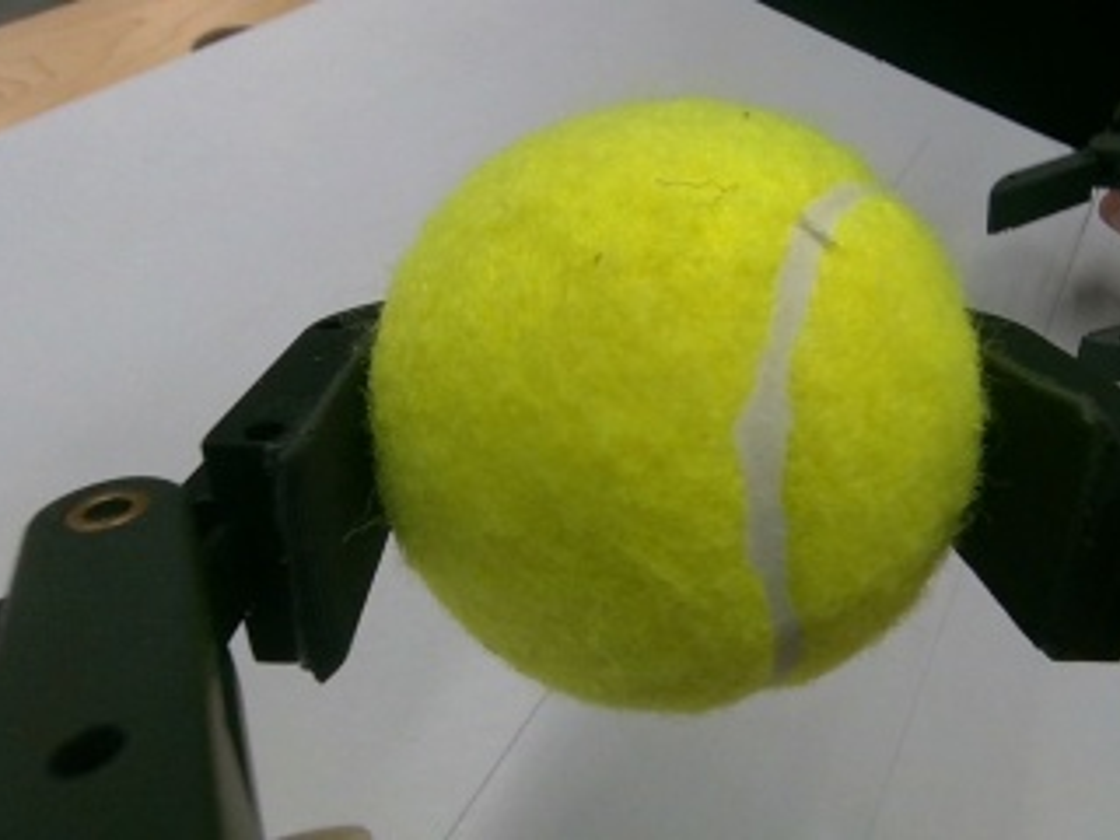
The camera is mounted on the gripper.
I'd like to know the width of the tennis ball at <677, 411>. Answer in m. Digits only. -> 0.054
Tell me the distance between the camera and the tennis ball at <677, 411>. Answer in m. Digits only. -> 0.054
